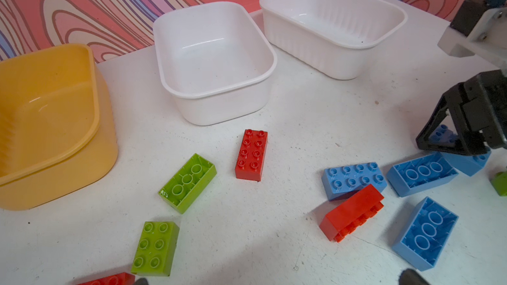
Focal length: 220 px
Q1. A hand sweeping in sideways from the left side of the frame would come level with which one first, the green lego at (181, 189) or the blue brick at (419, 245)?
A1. The green lego

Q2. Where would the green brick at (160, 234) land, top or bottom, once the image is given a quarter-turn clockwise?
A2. Top

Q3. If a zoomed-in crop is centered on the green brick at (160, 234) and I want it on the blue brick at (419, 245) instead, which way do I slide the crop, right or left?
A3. Right

